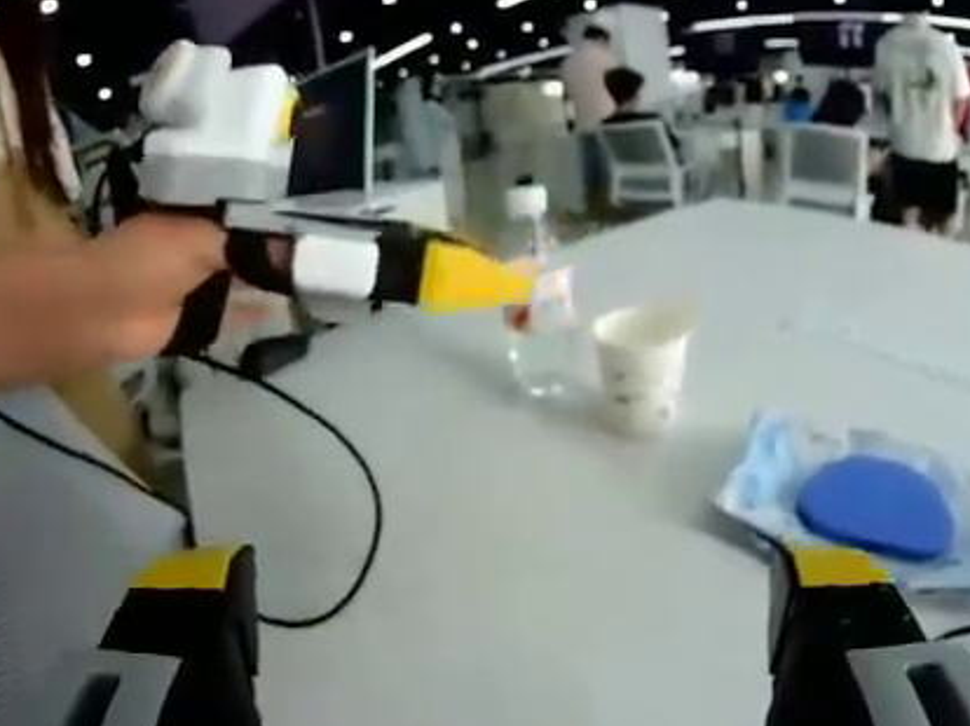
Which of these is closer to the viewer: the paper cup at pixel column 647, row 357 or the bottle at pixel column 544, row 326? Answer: the paper cup
